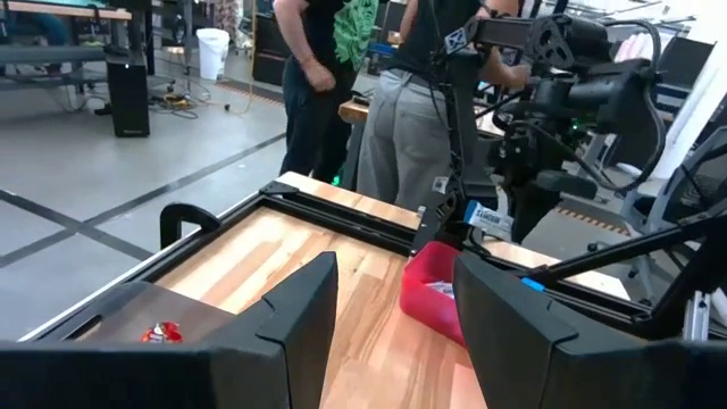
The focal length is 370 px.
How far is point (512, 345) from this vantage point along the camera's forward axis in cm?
7.3

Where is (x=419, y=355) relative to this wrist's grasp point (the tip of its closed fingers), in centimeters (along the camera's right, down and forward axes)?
(6.0, 17.3, 36.8)

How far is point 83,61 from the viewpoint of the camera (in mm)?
3071

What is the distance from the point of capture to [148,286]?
0.379 m

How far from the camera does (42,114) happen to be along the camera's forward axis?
117.21 inches

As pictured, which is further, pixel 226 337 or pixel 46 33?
pixel 46 33

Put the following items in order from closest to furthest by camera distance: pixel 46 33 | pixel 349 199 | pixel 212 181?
pixel 349 199 < pixel 212 181 < pixel 46 33

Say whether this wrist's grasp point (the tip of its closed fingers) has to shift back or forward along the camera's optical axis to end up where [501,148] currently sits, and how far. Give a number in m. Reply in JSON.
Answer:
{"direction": "forward", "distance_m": 0.356}

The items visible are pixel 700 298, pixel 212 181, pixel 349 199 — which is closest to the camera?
pixel 700 298

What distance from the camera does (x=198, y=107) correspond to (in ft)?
13.056

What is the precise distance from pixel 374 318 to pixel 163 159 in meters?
2.744

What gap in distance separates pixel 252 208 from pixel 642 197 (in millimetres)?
2546

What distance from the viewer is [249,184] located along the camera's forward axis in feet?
8.742

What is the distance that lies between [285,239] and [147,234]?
64.15 inches

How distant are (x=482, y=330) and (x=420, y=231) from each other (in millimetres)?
622

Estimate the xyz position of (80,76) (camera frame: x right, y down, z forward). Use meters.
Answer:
(-2.523, -1.156, 3.217)

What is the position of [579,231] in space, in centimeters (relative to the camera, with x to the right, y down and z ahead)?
(177.7, 19.6, 303.7)

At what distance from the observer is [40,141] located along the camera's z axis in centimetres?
258.5

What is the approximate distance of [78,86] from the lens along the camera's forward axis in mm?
3328

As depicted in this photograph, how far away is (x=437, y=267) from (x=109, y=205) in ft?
7.120

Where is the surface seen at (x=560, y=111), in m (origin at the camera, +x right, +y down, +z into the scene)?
(0.226, -0.111, 0.425)

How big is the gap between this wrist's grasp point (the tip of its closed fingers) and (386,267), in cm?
53.0

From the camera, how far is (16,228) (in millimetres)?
1757

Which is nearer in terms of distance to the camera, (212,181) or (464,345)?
(464,345)

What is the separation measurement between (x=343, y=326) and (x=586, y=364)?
0.465m

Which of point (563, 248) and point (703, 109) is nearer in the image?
point (563, 248)

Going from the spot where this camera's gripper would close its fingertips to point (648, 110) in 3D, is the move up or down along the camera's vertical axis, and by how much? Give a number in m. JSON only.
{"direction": "up", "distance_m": 0.117}
